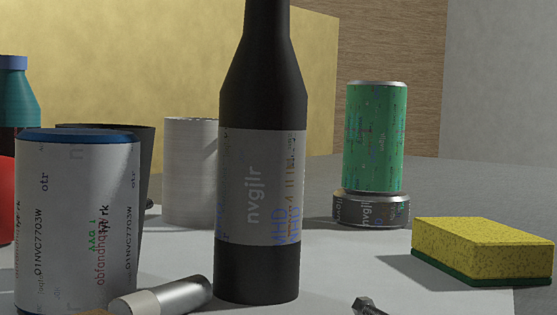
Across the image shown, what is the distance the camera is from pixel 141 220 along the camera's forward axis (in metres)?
0.500

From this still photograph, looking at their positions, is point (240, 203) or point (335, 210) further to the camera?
point (335, 210)

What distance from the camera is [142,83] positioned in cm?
120.9

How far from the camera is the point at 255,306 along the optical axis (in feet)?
1.464

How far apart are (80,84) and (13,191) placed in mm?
558

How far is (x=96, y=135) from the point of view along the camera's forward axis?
397 millimetres

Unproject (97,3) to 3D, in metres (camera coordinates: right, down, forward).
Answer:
(-0.291, -0.248, 1.105)

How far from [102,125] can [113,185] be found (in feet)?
0.454

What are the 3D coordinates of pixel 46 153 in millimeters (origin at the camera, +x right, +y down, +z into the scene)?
(-131, -2, 389)

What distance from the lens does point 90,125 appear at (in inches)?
20.65

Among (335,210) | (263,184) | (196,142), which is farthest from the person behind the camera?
(335,210)

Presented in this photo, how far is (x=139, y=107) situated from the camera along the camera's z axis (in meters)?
1.208

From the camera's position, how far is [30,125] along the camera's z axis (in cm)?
64.3

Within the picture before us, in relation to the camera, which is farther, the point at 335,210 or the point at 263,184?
the point at 335,210

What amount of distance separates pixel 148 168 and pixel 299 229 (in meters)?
0.120

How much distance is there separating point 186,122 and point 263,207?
0.888 feet

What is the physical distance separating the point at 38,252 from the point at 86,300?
39 mm

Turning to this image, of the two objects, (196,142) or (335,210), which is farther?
(335,210)

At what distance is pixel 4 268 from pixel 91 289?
0.487ft

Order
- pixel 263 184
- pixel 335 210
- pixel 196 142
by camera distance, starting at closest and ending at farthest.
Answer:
1. pixel 263 184
2. pixel 196 142
3. pixel 335 210

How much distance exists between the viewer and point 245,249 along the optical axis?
446mm

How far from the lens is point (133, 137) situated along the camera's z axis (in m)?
0.419

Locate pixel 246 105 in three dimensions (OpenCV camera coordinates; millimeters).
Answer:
(-20, -33, 438)
